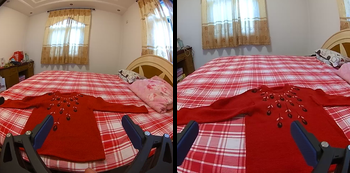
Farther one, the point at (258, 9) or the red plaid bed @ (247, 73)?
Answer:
The point at (258, 9)
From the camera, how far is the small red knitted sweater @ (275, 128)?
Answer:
Roughly 0.35m
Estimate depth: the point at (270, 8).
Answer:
Roughly 1.90m
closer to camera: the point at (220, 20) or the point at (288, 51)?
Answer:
The point at (220, 20)
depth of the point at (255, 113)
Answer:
Roughly 0.42m
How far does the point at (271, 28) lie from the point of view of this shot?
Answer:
Roughly 2.09m
